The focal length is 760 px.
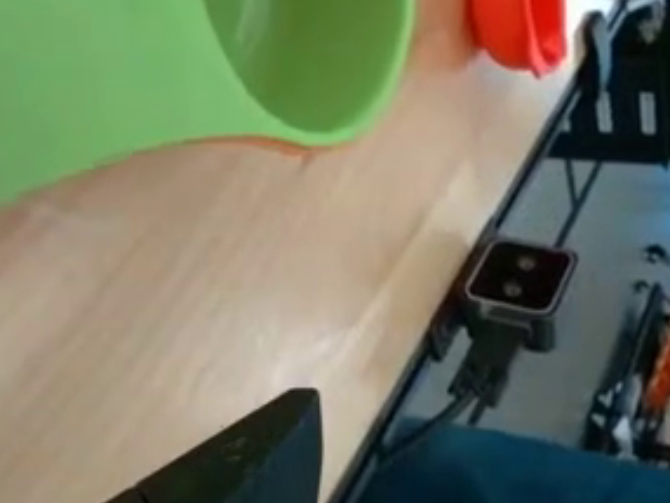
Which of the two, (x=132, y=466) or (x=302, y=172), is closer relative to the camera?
(x=132, y=466)

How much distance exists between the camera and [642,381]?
3195 millimetres

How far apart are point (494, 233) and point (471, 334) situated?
2.54 inches

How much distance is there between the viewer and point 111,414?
202 mm

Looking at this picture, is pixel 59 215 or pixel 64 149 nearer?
pixel 64 149

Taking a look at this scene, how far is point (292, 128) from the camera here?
6.46 inches

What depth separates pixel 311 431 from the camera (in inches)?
3.97

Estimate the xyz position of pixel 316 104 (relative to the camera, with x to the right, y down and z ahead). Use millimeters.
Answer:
(-4, -35, 187)

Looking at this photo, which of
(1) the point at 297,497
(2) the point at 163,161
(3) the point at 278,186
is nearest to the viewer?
(1) the point at 297,497

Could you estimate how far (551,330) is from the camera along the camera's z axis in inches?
13.15

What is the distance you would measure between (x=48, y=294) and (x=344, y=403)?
13.7 centimetres

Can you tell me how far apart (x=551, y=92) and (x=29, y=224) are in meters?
0.340

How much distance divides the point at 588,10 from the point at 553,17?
5.45 inches

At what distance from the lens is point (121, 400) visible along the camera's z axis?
20.5cm

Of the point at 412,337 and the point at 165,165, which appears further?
the point at 412,337

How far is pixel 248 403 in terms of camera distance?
0.247 m

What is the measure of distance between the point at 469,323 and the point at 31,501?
215 millimetres

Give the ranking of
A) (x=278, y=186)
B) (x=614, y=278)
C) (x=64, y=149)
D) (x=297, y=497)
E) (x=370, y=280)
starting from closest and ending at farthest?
1. (x=297, y=497)
2. (x=64, y=149)
3. (x=278, y=186)
4. (x=370, y=280)
5. (x=614, y=278)

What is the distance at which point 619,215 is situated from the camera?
3203 mm

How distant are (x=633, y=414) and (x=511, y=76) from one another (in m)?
3.057

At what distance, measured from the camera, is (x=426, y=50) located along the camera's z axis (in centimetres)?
31.7

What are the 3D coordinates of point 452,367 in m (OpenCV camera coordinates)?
(0.054, 0.053, 0.343)

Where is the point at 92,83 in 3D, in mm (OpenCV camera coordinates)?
(-38, -26, 128)
